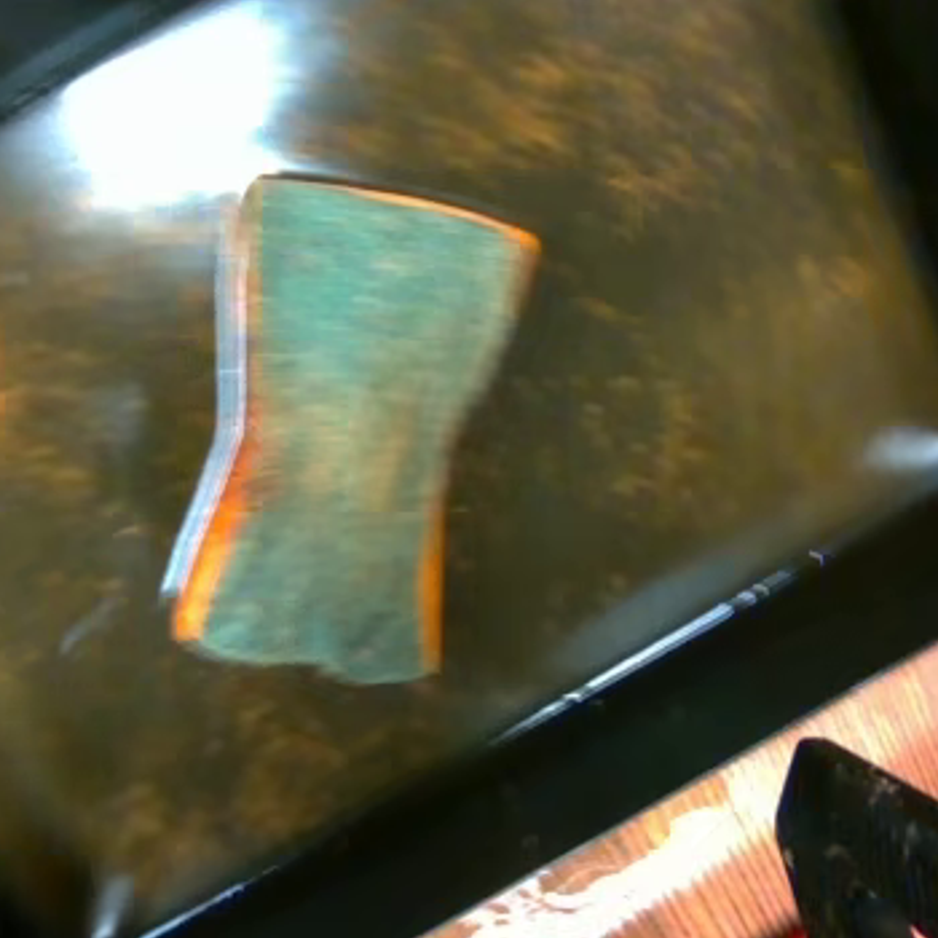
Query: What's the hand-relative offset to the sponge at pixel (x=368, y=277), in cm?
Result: 0.4 centimeters right, 3.0 centimeters up and 11.4 centimeters forward
